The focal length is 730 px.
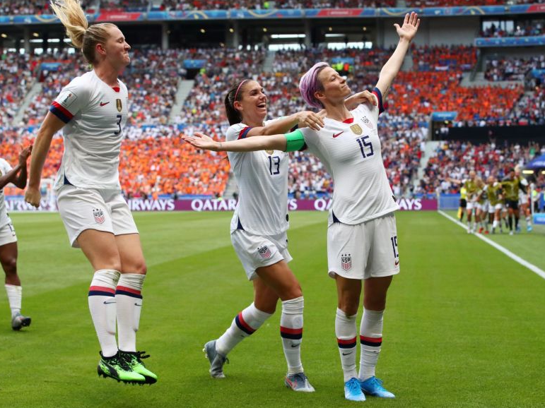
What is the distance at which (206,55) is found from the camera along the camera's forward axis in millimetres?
65809

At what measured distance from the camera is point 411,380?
5.75m

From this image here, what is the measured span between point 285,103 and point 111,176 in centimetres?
5237

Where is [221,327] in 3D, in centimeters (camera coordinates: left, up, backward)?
(57, -140, -823)

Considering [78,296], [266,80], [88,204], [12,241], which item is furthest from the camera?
[266,80]

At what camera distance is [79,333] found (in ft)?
25.9

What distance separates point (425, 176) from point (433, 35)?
73.5 feet

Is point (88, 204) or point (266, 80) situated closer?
point (88, 204)

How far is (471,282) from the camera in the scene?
12207 mm

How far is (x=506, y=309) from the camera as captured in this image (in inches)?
368

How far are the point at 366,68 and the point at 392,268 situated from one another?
57685 mm

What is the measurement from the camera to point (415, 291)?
11043mm

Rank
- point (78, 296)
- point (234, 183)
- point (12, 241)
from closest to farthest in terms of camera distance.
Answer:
point (12, 241) → point (78, 296) → point (234, 183)

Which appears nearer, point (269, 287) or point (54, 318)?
point (269, 287)

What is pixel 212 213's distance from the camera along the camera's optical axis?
43746 millimetres

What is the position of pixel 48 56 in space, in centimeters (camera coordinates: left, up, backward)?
(2096, 1386, -6820)

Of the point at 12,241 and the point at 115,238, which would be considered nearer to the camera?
the point at 115,238

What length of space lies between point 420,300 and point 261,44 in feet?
200

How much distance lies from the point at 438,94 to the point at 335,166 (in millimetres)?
54028

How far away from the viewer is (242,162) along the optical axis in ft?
18.9

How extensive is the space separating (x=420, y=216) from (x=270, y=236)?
33.3 metres

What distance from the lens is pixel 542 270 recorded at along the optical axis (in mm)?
13854

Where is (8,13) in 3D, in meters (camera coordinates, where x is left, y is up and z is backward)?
(25.01, 18.09, -68.98)
